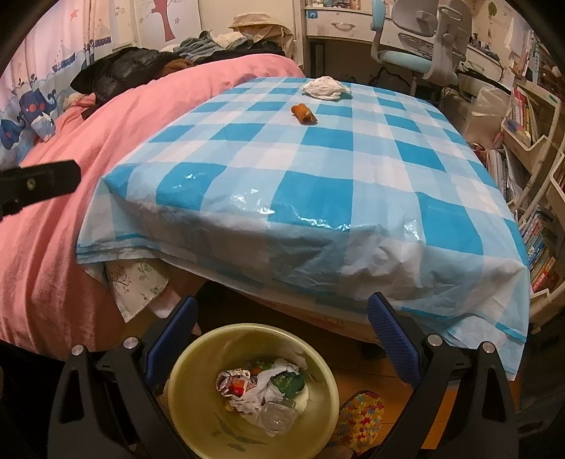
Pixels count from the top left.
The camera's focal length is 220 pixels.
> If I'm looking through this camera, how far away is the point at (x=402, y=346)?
2.7 inches, roughly.
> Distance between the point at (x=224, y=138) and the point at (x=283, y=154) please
The distance is about 3.4 inches.
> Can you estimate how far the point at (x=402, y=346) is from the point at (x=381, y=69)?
Approximately 71.6 inches.
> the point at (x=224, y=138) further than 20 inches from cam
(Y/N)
N
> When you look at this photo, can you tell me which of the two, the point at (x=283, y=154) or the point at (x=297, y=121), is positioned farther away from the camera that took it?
The point at (x=297, y=121), I'd say.
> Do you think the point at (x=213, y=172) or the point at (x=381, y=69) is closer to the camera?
The point at (x=213, y=172) is closer to the camera.
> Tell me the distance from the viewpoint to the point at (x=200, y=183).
Somewhere near 6.7 inches.
